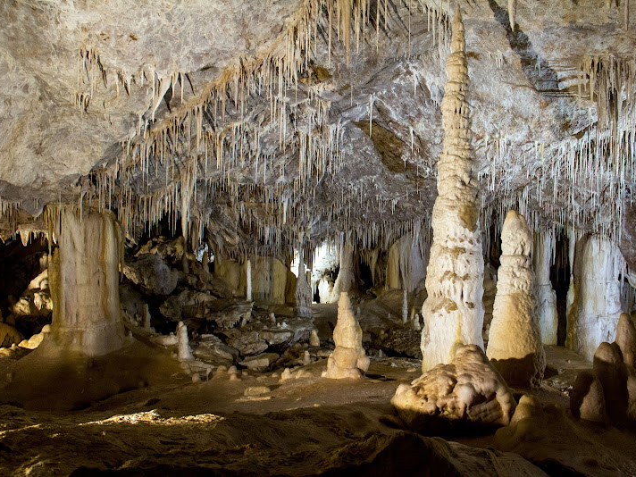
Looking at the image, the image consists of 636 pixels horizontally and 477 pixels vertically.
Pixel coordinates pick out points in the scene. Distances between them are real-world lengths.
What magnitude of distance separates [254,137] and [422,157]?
14.2ft

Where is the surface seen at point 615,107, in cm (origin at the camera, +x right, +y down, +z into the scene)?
(547, -241, 886)

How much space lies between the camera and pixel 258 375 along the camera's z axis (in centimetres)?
1133

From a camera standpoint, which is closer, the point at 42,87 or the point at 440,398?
the point at 440,398

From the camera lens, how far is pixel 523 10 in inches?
270

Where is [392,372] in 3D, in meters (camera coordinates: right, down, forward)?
(1.72, 3.08, 11.26)

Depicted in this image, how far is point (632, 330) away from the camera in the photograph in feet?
17.3

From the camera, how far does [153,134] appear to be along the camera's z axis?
30.8 ft

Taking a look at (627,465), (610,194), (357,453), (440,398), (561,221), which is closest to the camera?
(357,453)

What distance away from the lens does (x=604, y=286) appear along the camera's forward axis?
49.6ft

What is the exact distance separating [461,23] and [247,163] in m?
6.56

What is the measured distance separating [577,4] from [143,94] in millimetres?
6534

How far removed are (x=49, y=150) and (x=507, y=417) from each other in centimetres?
845

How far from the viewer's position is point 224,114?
9.24m

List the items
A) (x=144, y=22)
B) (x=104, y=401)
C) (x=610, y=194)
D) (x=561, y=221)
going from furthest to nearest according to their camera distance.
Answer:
(x=561, y=221) → (x=610, y=194) → (x=104, y=401) → (x=144, y=22)

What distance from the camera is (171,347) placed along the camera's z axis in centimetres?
1307

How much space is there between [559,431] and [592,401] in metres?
0.72

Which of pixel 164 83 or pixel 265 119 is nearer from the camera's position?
pixel 164 83

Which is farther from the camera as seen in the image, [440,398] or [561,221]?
[561,221]

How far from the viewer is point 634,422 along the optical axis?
460 cm

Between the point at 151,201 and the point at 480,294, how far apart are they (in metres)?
8.31

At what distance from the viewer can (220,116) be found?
930cm

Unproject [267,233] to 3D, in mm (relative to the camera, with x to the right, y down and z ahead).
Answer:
(-1964, -191, 19196)
